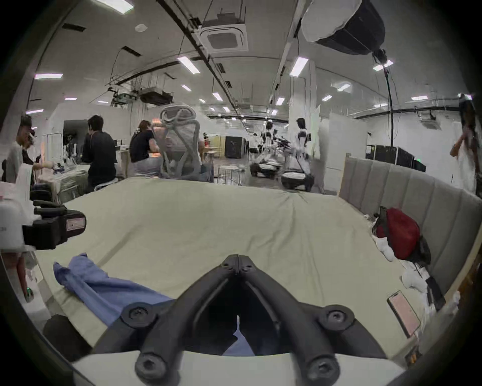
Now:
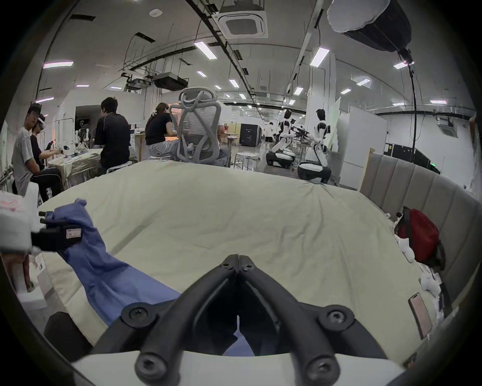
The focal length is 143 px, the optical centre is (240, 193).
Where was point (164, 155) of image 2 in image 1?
[148, 172]
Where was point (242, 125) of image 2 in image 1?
[227, 138]
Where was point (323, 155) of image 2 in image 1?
[306, 163]
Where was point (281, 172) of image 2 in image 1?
[264, 183]
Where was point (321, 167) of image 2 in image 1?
[304, 175]
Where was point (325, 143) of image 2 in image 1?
[307, 150]
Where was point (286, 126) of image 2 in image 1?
[268, 137]
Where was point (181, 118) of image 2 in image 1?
[162, 136]
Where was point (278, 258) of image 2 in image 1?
hidden
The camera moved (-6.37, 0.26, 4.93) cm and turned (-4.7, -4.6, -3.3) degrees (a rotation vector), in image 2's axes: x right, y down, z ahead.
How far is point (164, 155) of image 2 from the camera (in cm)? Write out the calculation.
Match in image 1: (148, 172)
Lens distortion: too large to triangulate
Depth by eye: about 152.2 cm
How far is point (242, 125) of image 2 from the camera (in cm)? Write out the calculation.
Match in image 1: (227, 138)
Lens distortion: small
With the camera's turn undone = (227, 138) rotated by (4.7, 4.6, 3.3) degrees = (242, 124)
Shift in y = 124 - 125 = -1 px, too small to triangulate
Depth by eye: about 668.7 cm
